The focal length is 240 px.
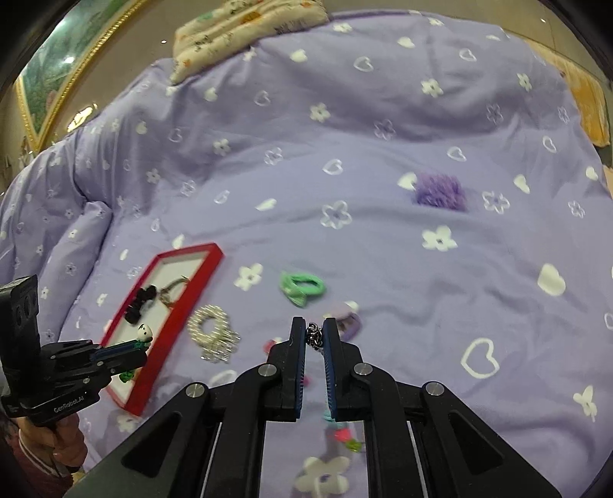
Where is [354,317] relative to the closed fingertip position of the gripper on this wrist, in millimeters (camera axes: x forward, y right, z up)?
(85, 39, -15)

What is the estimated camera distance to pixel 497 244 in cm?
20.6

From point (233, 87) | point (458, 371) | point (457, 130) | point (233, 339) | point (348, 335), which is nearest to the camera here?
point (458, 371)

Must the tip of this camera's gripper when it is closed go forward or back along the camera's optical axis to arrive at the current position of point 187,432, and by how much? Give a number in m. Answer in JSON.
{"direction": "back", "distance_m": 0.085}

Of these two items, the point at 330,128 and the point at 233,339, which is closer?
the point at 233,339

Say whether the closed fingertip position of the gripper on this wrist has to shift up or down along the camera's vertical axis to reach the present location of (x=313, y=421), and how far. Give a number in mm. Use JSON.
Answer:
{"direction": "down", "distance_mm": 93}

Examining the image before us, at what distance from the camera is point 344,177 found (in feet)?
1.284

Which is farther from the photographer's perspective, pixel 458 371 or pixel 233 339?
pixel 233 339

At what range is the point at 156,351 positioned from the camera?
0.239m

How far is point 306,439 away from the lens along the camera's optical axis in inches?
5.91

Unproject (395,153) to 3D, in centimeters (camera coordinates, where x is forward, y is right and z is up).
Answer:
(38.4, 15.6, 20.3)

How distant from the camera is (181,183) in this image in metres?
0.535

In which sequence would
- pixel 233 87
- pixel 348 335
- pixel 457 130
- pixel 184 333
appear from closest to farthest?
pixel 348 335 → pixel 184 333 → pixel 457 130 → pixel 233 87

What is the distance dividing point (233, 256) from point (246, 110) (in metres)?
0.365

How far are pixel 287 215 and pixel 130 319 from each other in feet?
1.135

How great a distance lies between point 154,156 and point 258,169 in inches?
13.06

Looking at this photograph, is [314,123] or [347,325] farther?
[314,123]

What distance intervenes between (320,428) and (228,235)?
0.338 metres

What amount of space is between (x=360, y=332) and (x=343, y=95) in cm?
44.5

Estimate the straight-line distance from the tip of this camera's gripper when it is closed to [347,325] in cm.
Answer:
9.1

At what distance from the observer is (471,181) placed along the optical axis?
0.304 meters

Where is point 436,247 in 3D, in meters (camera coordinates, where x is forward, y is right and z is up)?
(0.242, 0.142, 0.017)

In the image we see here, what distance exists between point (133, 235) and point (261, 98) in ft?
1.738

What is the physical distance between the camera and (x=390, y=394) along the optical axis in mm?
62

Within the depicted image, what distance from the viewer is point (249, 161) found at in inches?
19.44

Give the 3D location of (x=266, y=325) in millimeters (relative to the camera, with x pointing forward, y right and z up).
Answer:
(249, -49, -69)

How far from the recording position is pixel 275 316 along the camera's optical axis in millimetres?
254
